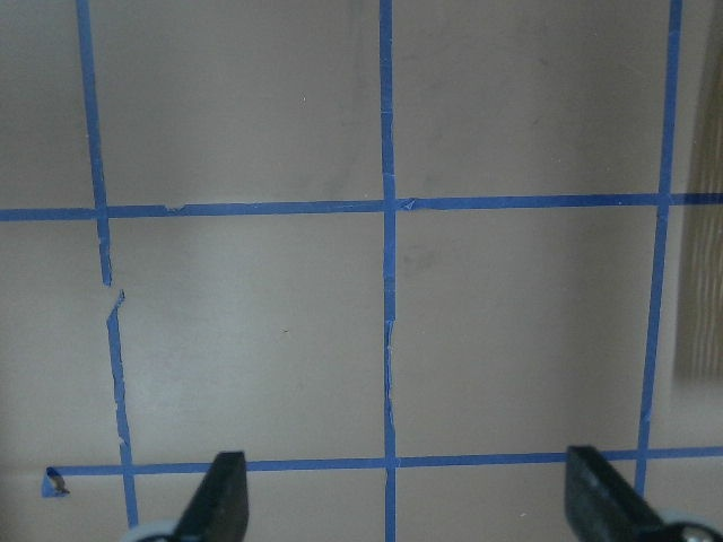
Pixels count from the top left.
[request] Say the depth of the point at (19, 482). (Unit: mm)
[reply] 487 mm
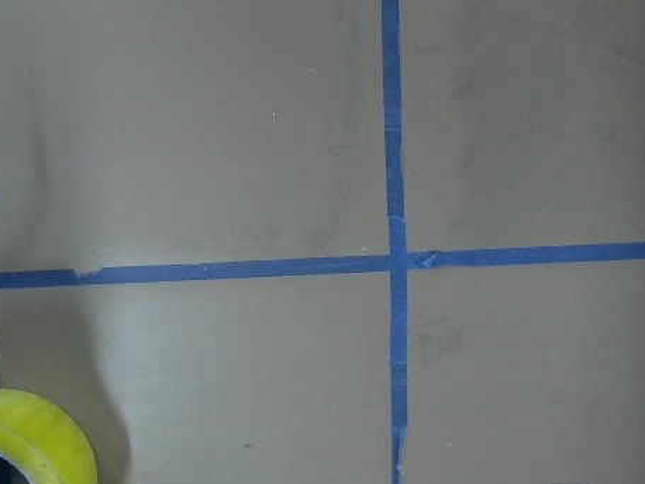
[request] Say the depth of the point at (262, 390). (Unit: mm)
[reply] 391 mm
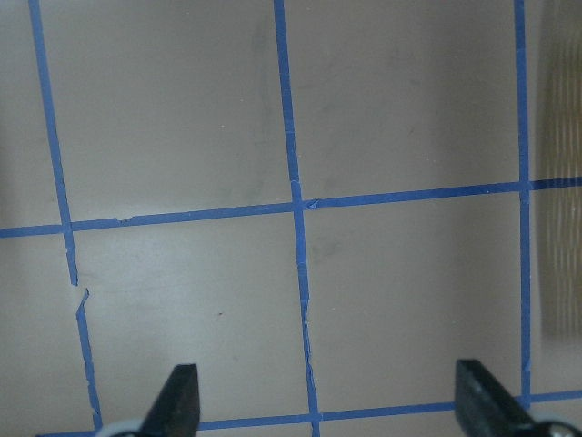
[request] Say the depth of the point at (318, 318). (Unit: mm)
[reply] 459 mm
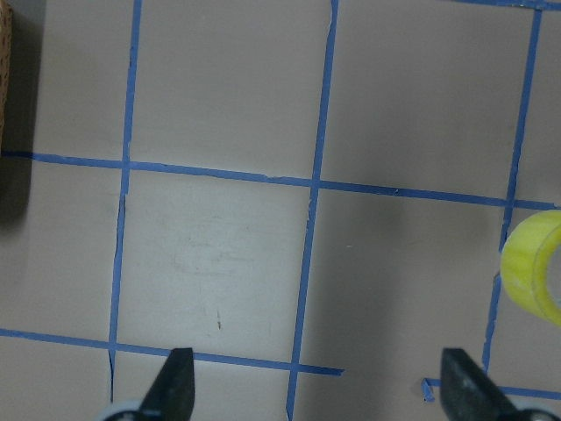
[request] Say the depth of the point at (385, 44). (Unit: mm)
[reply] 476 mm
